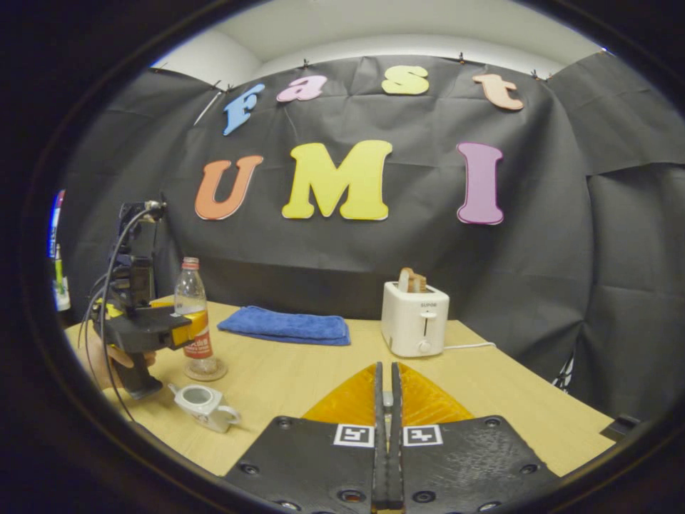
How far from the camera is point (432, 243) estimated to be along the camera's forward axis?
24.65 inches

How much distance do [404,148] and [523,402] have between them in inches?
31.62

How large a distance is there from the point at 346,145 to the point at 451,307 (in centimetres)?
69.6

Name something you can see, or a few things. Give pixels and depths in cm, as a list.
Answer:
- worktop (302, 378): 36.5 cm

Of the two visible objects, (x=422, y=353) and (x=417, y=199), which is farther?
(x=417, y=199)

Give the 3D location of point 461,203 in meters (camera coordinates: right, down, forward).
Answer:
(0.334, -0.181, 0.580)

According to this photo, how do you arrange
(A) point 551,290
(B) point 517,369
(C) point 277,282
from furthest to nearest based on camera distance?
1. (C) point 277,282
2. (A) point 551,290
3. (B) point 517,369

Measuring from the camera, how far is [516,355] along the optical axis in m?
0.490

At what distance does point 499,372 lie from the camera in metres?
0.316

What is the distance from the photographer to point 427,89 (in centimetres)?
62.7

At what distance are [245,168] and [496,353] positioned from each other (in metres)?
1.061

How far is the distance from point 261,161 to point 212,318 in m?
0.648

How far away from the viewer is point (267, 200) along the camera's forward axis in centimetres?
75.8

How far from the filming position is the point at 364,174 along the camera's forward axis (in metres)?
0.682

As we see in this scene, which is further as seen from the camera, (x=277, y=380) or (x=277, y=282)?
(x=277, y=282)

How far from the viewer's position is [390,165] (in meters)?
0.659

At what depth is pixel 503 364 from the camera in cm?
34.2

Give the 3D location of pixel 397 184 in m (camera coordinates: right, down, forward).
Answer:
(0.158, -0.251, 0.653)
